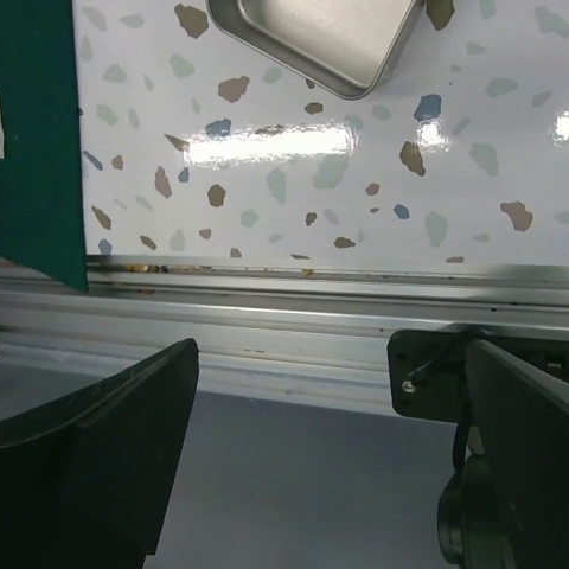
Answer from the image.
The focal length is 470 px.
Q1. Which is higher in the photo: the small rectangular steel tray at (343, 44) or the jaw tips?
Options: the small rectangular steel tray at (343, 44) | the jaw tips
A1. the small rectangular steel tray at (343, 44)

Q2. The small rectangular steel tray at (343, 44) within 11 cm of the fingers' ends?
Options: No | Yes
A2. No

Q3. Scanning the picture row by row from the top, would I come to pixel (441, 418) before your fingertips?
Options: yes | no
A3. no

